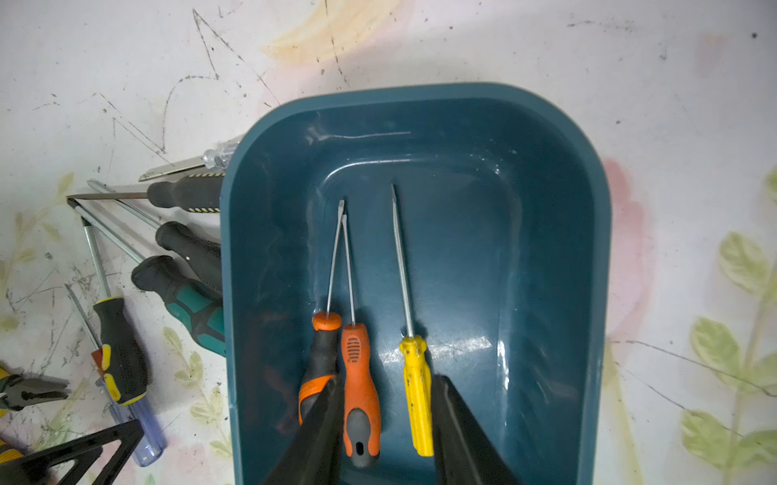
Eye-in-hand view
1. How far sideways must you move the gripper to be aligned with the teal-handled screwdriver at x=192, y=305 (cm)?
left: 13.7
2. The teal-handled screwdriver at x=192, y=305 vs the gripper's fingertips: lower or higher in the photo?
higher
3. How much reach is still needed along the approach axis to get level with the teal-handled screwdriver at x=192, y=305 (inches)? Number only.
3.5
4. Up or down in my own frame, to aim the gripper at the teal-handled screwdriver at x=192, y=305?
down
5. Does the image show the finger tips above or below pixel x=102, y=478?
above
